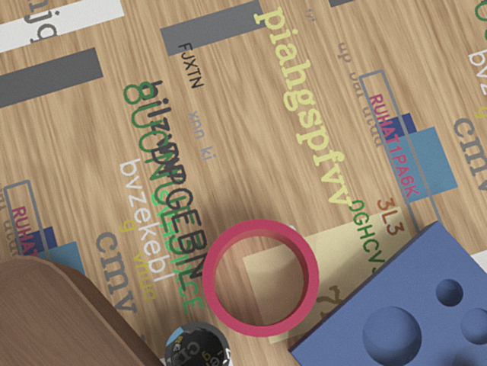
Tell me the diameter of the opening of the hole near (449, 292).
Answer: Roughly 2 cm.
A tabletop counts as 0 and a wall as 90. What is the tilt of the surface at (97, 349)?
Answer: Roughly 0 degrees.
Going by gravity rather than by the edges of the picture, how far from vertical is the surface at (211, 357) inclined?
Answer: Roughly 90 degrees.
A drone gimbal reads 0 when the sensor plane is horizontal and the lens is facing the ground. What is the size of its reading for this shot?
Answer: Roughly 11 degrees.
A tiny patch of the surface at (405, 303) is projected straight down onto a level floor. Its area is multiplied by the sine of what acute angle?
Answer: Roughly 90 degrees.
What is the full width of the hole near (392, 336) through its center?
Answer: Roughly 5 cm.
